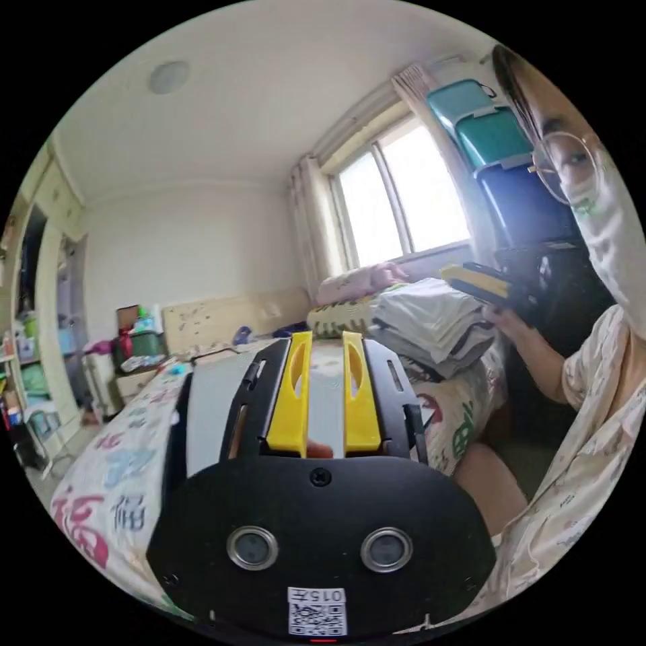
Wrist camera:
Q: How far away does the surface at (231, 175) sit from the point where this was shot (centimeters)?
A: 357.2
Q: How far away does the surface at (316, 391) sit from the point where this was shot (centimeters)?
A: 77.5
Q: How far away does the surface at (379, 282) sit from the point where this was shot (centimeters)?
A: 203.5
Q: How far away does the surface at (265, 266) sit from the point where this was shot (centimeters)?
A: 427.0
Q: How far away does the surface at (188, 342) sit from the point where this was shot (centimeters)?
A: 311.1
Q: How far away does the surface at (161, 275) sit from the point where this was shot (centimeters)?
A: 290.1
